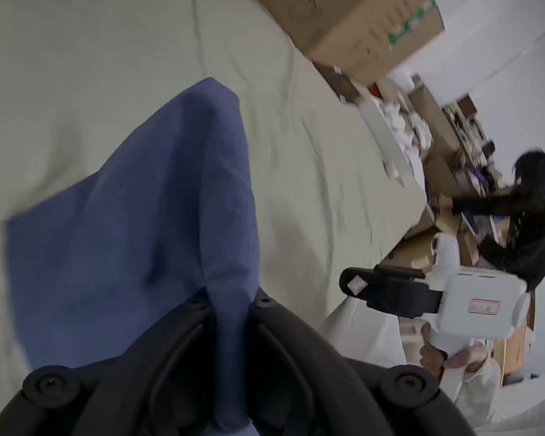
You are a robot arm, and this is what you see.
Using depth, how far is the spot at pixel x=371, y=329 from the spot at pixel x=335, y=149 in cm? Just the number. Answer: 35.7
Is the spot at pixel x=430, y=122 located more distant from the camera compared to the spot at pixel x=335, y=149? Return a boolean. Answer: true
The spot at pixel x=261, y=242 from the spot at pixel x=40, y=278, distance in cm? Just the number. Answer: 24.0
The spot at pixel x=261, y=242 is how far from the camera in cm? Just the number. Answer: 29.8
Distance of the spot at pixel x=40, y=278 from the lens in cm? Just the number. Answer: 13.3
